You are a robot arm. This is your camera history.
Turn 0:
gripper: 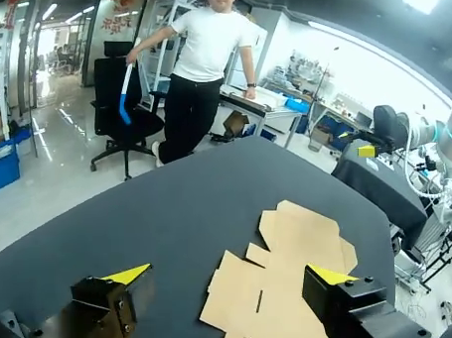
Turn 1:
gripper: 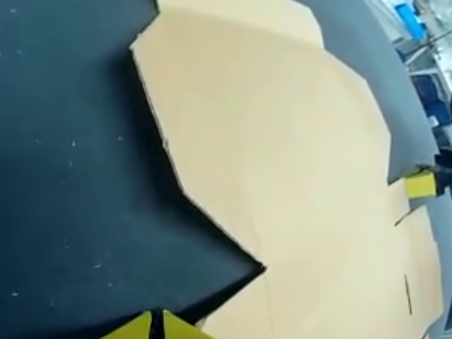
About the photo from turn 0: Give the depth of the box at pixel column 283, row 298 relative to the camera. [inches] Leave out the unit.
11.7
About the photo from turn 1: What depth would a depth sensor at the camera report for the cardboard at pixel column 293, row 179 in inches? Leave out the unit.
6.8
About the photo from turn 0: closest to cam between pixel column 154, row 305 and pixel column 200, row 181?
pixel column 154, row 305
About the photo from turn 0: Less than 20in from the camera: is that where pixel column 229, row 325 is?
Yep.
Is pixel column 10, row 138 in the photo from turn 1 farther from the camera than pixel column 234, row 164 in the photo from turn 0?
Nope.
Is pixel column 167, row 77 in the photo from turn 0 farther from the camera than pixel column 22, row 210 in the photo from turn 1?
Yep.
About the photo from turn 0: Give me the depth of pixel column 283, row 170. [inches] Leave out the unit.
27.9
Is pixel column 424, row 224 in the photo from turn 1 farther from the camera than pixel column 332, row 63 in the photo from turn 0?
Nope.
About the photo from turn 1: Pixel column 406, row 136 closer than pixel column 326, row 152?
Nope.
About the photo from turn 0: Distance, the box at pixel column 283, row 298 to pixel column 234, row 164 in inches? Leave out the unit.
16.6
